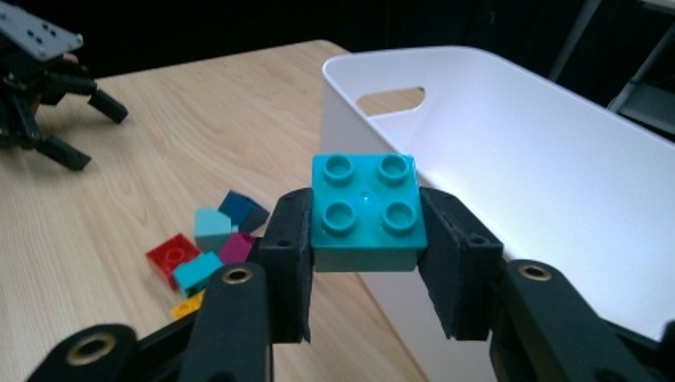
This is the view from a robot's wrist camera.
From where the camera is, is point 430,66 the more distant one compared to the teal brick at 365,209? Yes
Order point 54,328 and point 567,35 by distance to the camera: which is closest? Point 54,328.
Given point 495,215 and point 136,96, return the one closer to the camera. Point 495,215, I think.
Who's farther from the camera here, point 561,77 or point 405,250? It would be point 561,77.
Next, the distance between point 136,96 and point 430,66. Estimated: 397 mm.
